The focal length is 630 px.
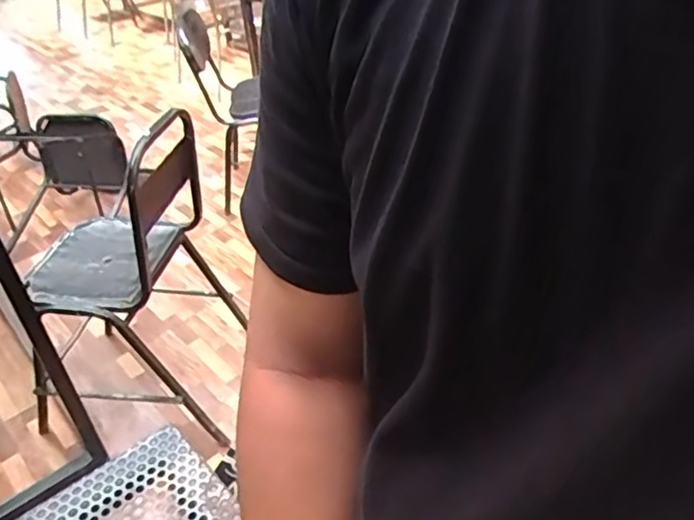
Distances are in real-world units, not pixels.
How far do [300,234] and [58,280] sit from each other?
132.4 cm

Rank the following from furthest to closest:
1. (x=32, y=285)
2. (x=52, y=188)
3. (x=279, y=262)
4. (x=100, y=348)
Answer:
1. (x=52, y=188)
2. (x=100, y=348)
3. (x=32, y=285)
4. (x=279, y=262)

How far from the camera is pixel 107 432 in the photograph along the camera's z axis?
5.299 feet

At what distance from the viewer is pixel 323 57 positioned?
267mm

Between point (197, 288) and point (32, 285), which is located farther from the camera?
point (197, 288)

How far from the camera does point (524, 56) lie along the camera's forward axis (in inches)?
7.68

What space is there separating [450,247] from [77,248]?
4.997 feet

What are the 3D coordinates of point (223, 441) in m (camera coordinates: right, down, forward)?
(-0.311, 0.455, 1.570)

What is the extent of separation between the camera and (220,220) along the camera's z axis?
97.26 inches

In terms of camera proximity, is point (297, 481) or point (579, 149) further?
point (297, 481)

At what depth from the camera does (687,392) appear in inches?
6.71

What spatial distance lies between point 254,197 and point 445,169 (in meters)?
0.188

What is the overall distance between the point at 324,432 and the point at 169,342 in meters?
1.655

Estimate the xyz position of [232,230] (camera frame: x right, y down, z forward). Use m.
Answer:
(-0.452, -0.116, 2.474)

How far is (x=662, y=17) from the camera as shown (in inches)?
6.56

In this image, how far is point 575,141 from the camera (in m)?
0.187

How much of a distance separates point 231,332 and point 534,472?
5.914 ft

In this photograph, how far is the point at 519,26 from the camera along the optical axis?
0.642ft

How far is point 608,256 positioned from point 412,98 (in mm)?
89

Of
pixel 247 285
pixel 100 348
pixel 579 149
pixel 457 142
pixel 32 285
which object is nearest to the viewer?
pixel 579 149

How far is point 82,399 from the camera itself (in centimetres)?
156.3

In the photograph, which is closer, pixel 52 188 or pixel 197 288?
pixel 197 288

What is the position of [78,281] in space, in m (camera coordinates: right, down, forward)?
(-0.641, 0.052, 1.489)
